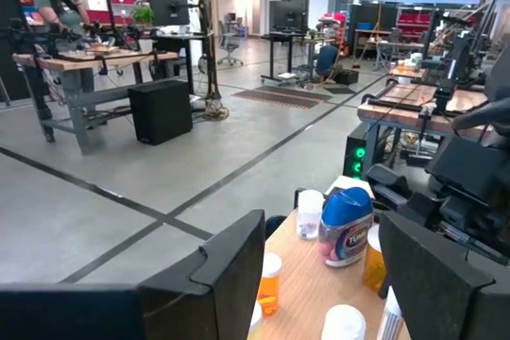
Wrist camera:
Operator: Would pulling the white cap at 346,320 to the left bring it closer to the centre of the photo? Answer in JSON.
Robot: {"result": "yes"}
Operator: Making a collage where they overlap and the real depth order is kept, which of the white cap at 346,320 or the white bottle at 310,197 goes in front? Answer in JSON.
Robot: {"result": "the white cap"}
